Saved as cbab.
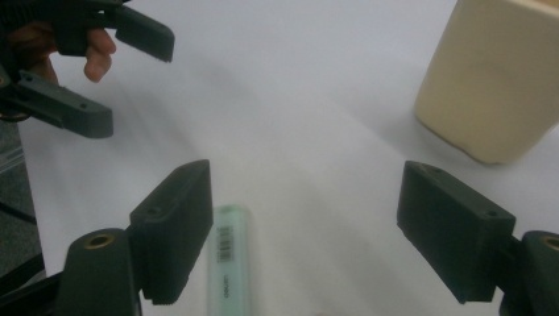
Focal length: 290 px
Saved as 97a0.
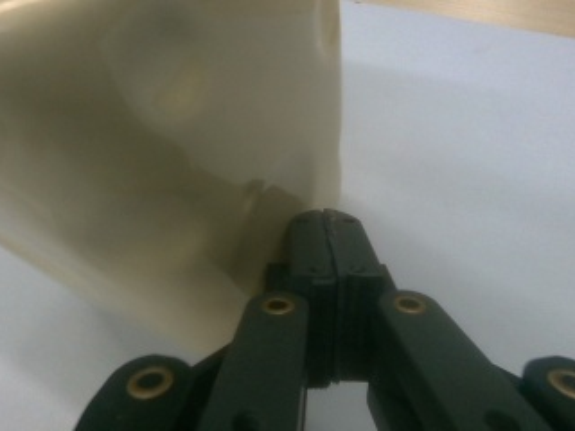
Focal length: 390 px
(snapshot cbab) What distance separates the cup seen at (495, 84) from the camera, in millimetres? roughly 167mm
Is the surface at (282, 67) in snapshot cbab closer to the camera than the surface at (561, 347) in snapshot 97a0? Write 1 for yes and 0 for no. 0
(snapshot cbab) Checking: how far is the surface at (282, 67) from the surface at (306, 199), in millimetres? roughly 149mm
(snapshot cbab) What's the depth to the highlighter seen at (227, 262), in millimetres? roughly 173mm
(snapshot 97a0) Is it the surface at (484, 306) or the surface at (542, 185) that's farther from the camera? the surface at (542, 185)
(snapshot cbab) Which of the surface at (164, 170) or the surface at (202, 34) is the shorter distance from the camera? the surface at (164, 170)
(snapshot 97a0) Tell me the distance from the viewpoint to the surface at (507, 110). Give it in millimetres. roughly 173mm
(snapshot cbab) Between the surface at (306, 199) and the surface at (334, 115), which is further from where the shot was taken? the surface at (334, 115)
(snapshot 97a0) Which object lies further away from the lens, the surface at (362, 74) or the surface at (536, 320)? the surface at (362, 74)
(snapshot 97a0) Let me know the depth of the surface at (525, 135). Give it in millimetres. roughly 164mm
